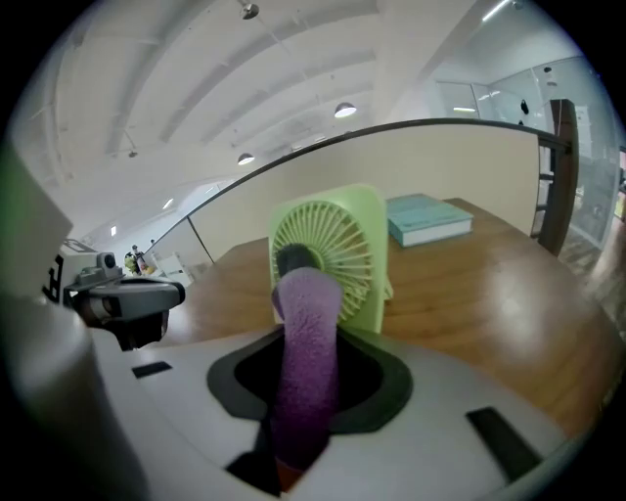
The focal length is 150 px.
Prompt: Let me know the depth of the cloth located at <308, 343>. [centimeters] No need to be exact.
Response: Around 7 centimeters.

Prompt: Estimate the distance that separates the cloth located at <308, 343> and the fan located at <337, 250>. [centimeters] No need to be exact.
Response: About 7 centimeters, straight-line.

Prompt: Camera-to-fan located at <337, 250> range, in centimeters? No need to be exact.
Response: Its depth is about 12 centimeters.

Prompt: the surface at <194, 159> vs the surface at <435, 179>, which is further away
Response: I'd go with the surface at <194, 159>.

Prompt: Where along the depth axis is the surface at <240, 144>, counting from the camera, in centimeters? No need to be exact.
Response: It's roughly 397 centimeters from the lens.

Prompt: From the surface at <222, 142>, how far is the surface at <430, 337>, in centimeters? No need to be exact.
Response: It comes to 573 centimeters.

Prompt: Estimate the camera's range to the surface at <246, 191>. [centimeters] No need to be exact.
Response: 55 centimeters from the camera.

